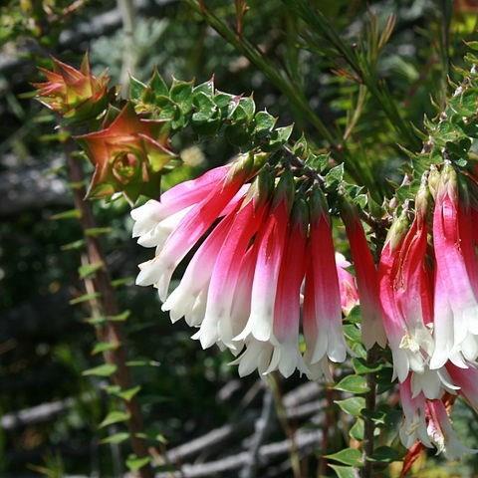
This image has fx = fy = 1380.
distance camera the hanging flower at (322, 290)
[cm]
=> 18.2 cm.
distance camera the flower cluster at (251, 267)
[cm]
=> 18.4 cm.
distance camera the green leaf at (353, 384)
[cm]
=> 20.5 cm.
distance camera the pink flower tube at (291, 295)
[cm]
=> 18.4 cm.
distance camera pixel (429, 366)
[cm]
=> 17.8 cm.
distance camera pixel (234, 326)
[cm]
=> 18.2 cm.
